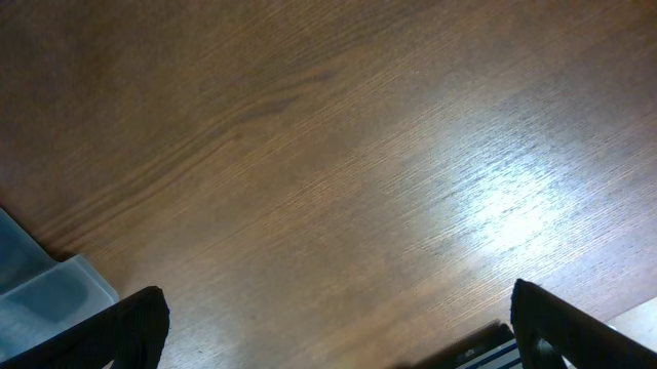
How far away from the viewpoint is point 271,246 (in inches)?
12.84

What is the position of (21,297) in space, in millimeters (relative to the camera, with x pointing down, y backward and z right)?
(94, -270, -248)

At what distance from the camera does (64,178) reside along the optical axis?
30.2 centimetres

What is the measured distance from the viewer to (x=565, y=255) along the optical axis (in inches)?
13.33

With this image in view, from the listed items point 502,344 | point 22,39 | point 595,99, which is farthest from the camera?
point 502,344

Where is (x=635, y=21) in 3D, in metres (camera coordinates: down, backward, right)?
(-0.137, -0.279, 0.261)

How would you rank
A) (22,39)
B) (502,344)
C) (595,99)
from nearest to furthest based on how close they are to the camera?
(22,39), (595,99), (502,344)

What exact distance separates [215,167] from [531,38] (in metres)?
0.297

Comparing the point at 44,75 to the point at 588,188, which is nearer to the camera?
the point at 44,75

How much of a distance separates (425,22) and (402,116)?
0.079m

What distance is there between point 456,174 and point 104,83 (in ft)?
1.055

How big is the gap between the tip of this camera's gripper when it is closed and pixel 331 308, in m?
0.270

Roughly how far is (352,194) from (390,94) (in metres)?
0.096

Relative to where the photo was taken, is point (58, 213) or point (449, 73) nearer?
point (449, 73)

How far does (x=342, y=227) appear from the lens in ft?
1.058

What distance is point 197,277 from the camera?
33.3cm

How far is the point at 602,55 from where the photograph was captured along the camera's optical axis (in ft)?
0.938

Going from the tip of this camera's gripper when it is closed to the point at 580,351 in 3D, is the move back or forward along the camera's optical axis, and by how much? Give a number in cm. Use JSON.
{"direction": "back", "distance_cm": 2.7}

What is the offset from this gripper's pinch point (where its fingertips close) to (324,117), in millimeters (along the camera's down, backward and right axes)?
(-93, -199, 0)

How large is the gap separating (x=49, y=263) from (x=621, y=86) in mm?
554

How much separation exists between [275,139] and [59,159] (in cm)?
19.6

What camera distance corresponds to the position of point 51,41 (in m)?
0.271

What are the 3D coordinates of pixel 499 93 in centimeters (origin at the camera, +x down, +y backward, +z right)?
(-7.9, -29.2, 15.4)

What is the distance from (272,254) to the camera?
329 millimetres

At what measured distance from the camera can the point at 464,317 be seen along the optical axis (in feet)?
1.166

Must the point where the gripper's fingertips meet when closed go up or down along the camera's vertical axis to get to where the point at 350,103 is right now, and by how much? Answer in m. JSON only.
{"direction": "up", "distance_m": 0.105}
